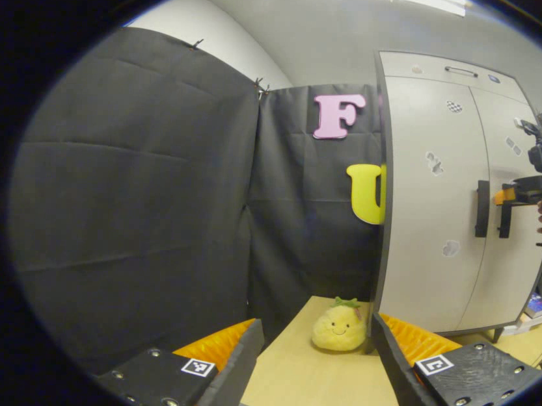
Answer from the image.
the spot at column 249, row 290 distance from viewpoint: 1099 millimeters.
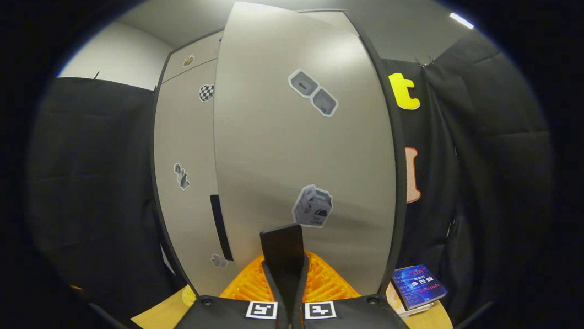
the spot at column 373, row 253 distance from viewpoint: 231 millimeters.
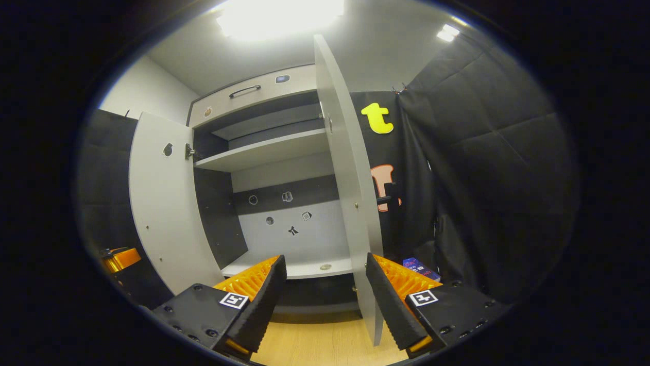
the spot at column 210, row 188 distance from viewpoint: 525 millimeters.
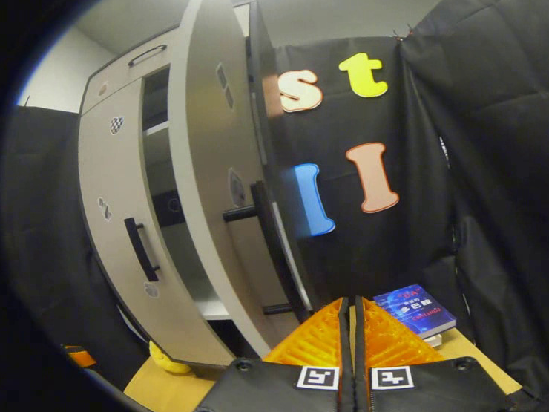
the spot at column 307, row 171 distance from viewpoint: 878 millimeters.
